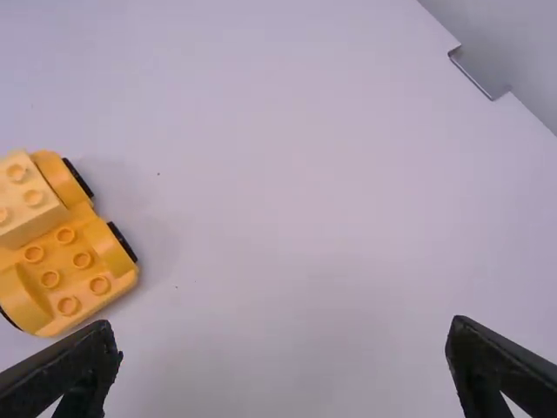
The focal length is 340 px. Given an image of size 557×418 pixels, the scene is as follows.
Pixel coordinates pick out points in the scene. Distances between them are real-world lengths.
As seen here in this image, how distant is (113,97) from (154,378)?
184 millimetres

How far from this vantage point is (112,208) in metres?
0.21

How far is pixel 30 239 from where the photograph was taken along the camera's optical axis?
0.550ft

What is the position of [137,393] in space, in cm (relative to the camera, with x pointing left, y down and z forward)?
(7.3, 9.2, 17.2)

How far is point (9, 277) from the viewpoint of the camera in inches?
6.07

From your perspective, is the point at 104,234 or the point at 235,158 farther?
the point at 235,158

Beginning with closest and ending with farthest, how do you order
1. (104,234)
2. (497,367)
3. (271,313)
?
(497,367), (104,234), (271,313)

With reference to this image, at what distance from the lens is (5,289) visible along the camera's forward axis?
15.2 centimetres

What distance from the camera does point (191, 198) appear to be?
0.22m

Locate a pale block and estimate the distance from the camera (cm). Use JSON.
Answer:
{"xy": [25, 199], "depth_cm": 15.9}

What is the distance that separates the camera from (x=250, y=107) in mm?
256

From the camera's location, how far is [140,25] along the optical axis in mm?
266

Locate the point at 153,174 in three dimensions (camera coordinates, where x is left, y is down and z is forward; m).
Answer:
(0.081, -0.025, 0.220)

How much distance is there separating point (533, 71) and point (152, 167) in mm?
355

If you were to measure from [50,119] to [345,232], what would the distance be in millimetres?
208

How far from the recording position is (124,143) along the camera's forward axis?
0.736 ft

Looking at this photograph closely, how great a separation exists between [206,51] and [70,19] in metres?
0.10

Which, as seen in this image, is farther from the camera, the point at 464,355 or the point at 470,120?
the point at 470,120
